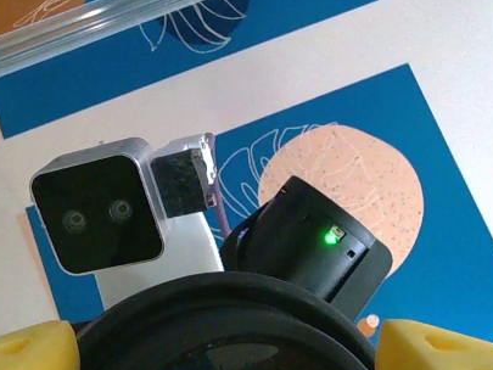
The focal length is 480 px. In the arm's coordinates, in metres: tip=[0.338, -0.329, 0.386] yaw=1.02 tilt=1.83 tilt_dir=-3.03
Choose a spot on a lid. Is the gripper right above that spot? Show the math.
Lid: pixel (194, 314)
Going straight down, the gripper lands at: (226, 345)
Offset right in the picture: about -0.008 m
Offset up in the picture: about -0.008 m (measured in the arm's xy plane; from this camera angle, the point appears above the landing spot)
Picture right, in the arm's axes = (cos(yaw), sin(yaw)) = (cos(1.02), sin(1.02)) = (0.523, 0.852)
Picture up, in the arm's axes = (-sin(yaw), cos(yaw)) = (-0.852, 0.523)
Move = offset right * picture right + offset up * picture up = -0.008 * (0.523, 0.852) + (-0.008) * (-0.852, 0.523) = (0.003, -0.011) m
Target = tip + move = (0.338, -0.329) + (0.003, -0.011) = (0.341, -0.340) m
Length of the move = sqrt(0.003^2 + (-0.011)^2) = 0.011 m
Lined up (within 0.02 m)? 0.011 < 0.02, so yes
